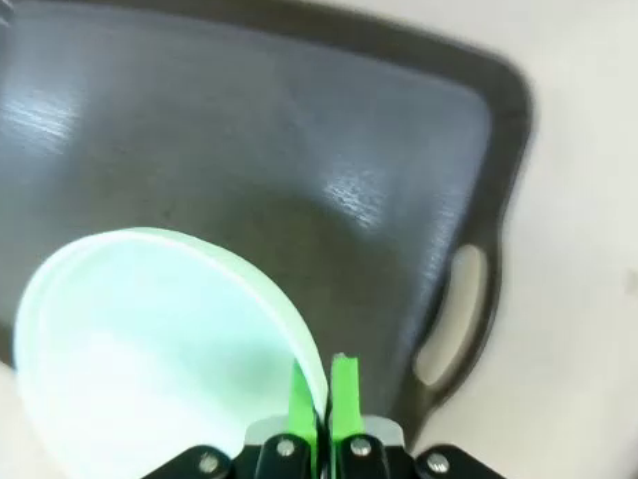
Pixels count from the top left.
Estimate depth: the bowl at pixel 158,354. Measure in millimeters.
I'd estimate 164 mm.
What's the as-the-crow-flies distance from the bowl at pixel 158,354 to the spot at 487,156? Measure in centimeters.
roughly 20.0 cm
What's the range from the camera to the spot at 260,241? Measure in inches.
Its depth is about 11.7 in.
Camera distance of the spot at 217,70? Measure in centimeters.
It's 28.7 cm away.
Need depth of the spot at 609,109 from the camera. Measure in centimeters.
About 25.4 cm.
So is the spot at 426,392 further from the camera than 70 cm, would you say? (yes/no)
No.
